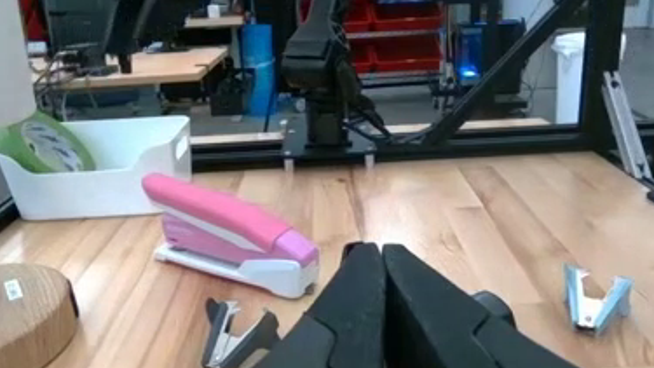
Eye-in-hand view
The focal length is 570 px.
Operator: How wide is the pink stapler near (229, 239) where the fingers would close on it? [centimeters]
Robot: 6.7 cm
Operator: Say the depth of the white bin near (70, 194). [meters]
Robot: 0.617 m
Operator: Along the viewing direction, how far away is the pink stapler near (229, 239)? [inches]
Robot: 18.6 in
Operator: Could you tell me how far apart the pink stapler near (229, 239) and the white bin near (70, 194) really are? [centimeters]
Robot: 24.9 cm
